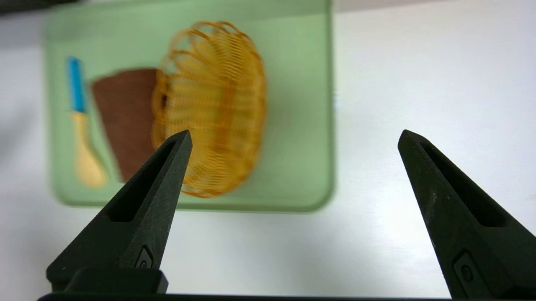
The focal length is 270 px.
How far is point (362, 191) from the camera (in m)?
0.303
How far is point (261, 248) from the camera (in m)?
0.328
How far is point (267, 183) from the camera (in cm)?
32.3
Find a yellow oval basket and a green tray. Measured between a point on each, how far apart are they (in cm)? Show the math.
Yellow oval basket: at (209, 95), depth: about 30.9 cm
Green tray: at (114, 34), depth: about 35.8 cm
Gap in the image plane: about 16.6 cm
Depth gap = 35.8 - 30.9 = 4.9 cm
Straight-line distance = sqrt(gap in the image plane^2 + depth gap^2) = sqrt(16.6^2 + 4.9^2) = 17.3 cm
